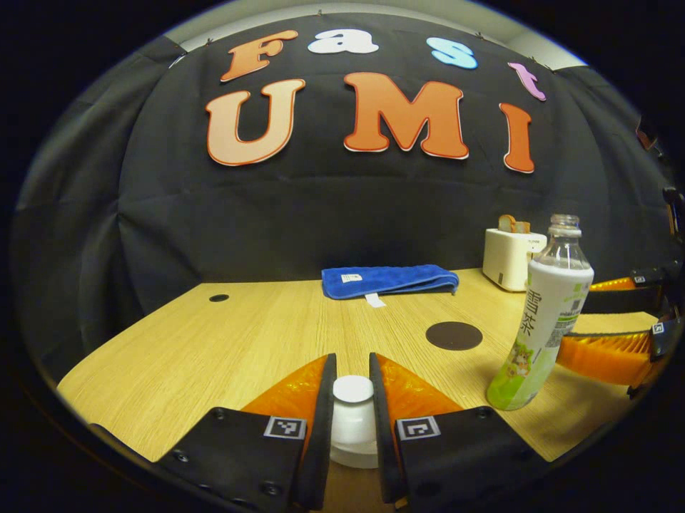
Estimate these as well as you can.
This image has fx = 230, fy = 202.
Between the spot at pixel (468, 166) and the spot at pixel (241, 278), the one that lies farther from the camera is the spot at pixel (241, 278).
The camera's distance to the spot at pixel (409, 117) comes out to 51.0 cm.
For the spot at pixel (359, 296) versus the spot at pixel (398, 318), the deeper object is the spot at pixel (359, 296).
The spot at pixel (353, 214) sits 62.0 cm from the camera.
